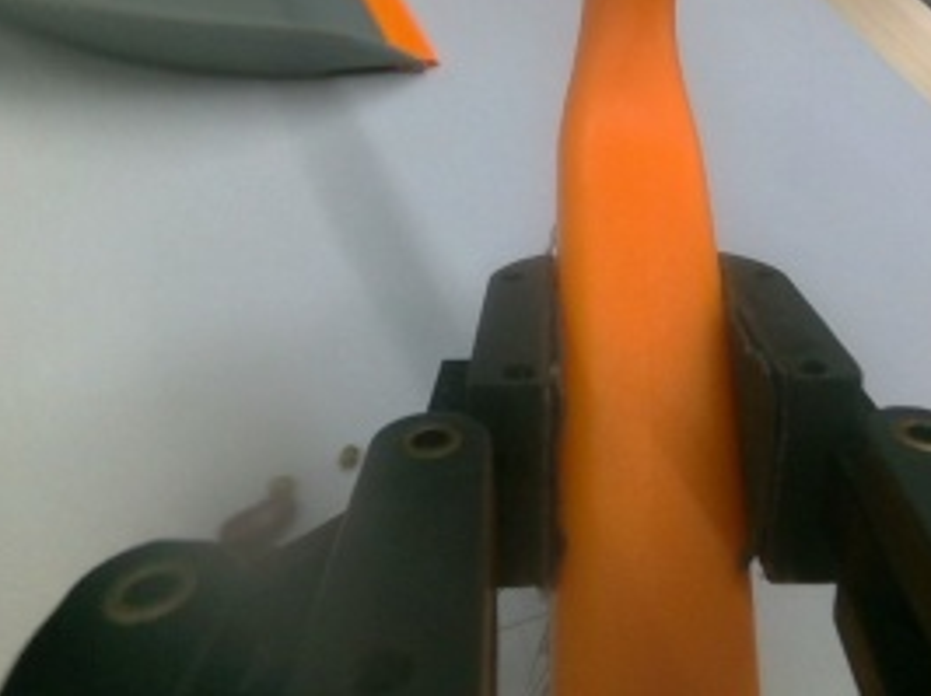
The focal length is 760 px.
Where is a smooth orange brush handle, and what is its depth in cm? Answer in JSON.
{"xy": [652, 617], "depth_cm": 7.6}
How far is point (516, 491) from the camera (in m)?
0.077
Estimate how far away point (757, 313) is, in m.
0.088
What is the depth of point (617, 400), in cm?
8.5
